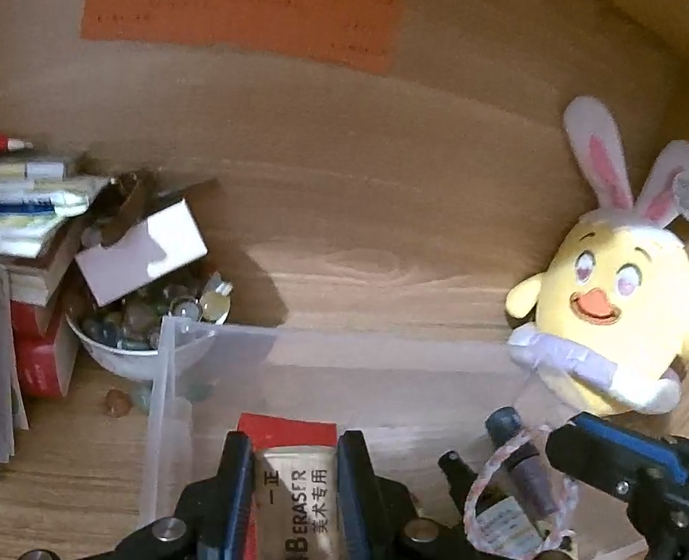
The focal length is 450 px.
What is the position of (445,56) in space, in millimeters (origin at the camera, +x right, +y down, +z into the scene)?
(78, -167, 298)

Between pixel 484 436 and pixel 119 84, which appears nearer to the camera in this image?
pixel 119 84

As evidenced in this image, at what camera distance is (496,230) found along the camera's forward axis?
0.394m

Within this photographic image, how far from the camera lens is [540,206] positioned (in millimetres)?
393

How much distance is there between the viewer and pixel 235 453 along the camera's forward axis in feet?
0.335

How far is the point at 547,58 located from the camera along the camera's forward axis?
12.42 inches

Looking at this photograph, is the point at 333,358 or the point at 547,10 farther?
the point at 547,10

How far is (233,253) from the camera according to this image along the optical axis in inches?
13.08

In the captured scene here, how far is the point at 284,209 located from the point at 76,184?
15.9 centimetres

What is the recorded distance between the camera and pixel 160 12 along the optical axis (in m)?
0.229

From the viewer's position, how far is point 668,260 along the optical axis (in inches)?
11.94

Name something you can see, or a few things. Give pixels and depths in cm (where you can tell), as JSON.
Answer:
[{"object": "eraser", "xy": [298, 521], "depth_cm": 11.1}, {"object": "clear bin", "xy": [225, 371]}, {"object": "bowl", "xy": [142, 336], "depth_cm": 23.1}]

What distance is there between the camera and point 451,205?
1.205 ft

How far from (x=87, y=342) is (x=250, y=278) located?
5.77 inches

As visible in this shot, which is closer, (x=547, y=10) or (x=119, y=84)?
(x=119, y=84)

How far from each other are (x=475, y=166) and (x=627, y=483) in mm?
282

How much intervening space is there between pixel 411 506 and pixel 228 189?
26.6cm

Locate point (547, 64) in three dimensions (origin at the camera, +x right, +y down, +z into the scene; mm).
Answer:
(174, -185, 319)
